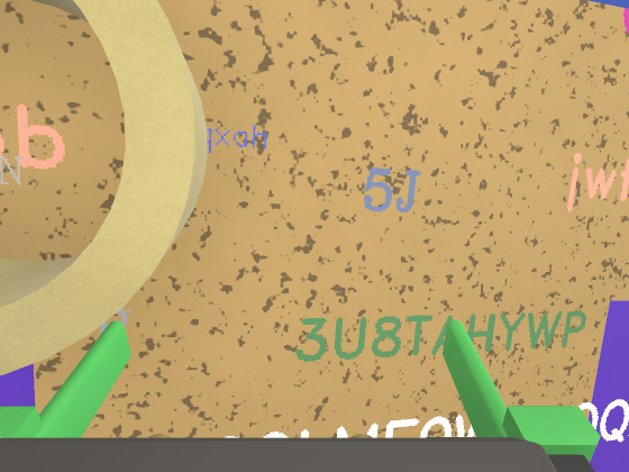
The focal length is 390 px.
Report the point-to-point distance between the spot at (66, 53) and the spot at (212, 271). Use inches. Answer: 3.1 inches
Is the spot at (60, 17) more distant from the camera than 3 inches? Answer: Yes
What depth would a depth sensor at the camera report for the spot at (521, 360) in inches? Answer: 6.7 inches
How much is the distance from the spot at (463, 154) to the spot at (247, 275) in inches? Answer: 3.6 inches
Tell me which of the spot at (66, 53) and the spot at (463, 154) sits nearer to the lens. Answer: The spot at (66, 53)
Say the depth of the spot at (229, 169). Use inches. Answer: 5.0 inches
